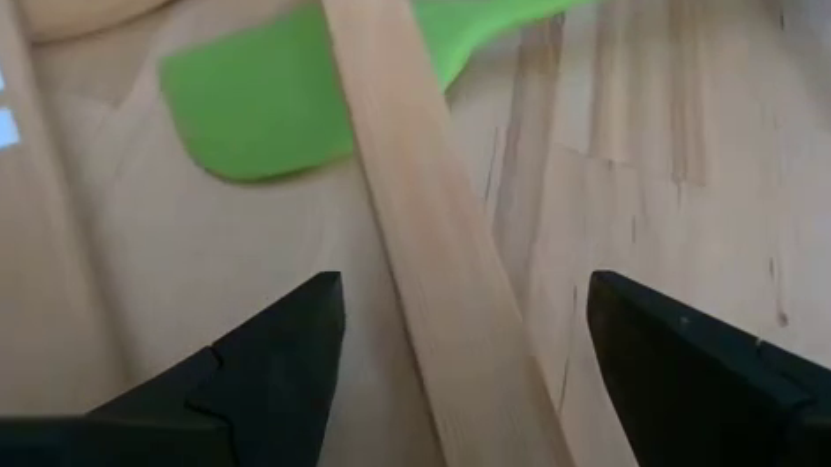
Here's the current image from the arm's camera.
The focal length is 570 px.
After a horizontal mirror of the image, is the green spatula @ (x=269, y=106) found to the left or right of the wooden handle @ (x=410, y=212)?
right
If sunlight bounced off a mirror at the green spatula @ (x=269, y=106) and landed on the wooden handle @ (x=410, y=212), which way in the frame would the reflected light travel, left or right?
right
Zoomed in at the top of this image and scrolling down, which of the green spatula @ (x=269, y=106) or the wooden handle @ (x=410, y=212) comes into view first?
the green spatula
